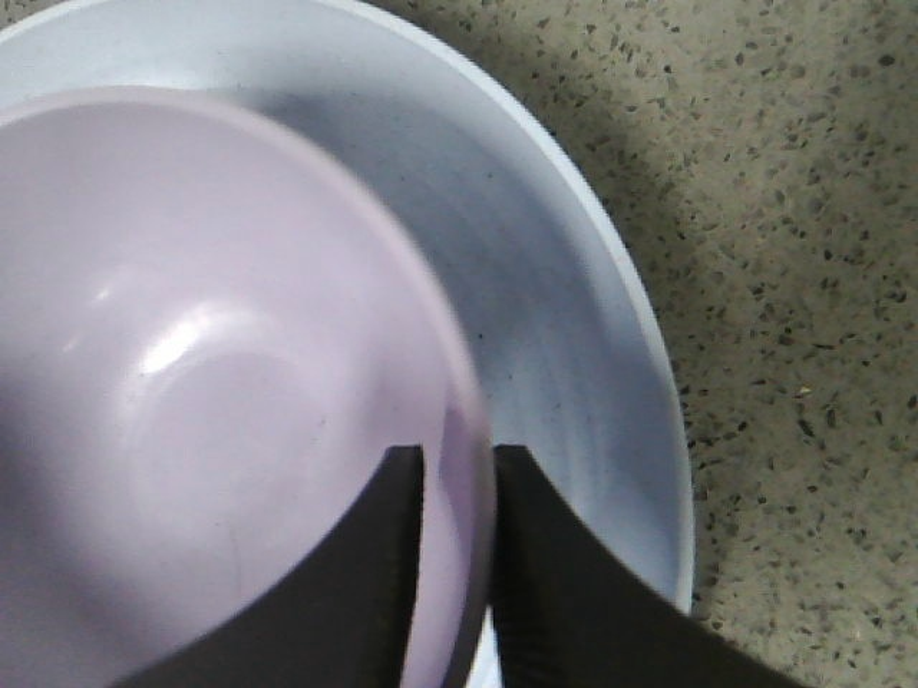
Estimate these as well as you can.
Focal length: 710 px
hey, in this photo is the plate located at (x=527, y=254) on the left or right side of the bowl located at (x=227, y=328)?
Right.
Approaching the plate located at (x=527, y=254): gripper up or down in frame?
Up.
